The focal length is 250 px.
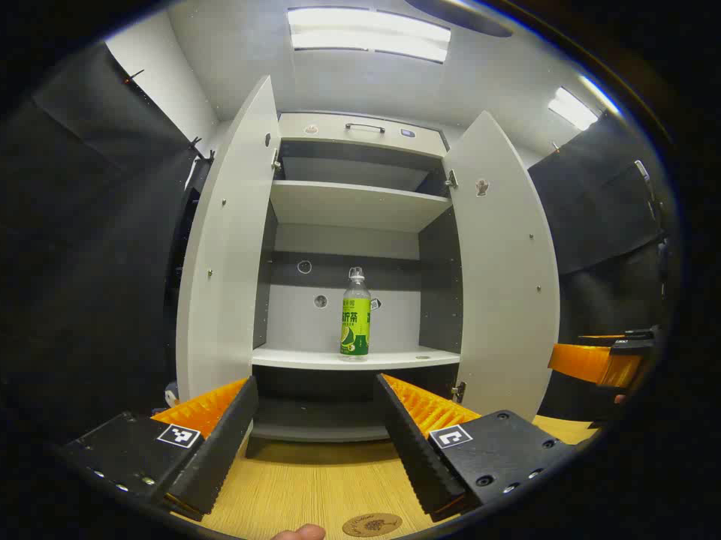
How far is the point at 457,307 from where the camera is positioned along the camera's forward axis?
1.820 feet

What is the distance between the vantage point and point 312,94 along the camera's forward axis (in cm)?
164.3

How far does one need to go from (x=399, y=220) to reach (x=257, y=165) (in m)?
0.466

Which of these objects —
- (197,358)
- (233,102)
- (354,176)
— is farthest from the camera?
(233,102)

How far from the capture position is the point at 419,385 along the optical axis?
0.653 meters

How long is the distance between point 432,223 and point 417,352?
431 millimetres

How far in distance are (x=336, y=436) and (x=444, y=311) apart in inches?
17.43

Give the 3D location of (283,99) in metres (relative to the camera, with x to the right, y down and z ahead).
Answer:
(-0.638, -1.900, 1.678)

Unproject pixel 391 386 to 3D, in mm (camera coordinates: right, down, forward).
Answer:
(22, 81, 131)

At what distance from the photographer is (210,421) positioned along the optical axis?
77mm

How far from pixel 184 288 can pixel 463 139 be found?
0.666m

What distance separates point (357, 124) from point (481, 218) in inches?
17.79

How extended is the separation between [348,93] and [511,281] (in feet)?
7.366

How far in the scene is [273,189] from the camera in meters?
0.537

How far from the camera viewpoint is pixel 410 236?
0.804 meters

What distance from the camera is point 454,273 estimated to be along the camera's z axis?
58.3cm

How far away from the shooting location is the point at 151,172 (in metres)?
0.652

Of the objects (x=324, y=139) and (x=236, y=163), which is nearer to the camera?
(x=236, y=163)

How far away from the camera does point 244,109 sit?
256 millimetres

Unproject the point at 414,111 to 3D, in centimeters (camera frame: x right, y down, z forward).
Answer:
(61.3, -173.8, 182.3)

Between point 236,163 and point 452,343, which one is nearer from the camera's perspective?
point 236,163

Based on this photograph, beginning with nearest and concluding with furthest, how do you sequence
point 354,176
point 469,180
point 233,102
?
1. point 469,180
2. point 354,176
3. point 233,102

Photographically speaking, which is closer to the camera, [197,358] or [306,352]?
[197,358]
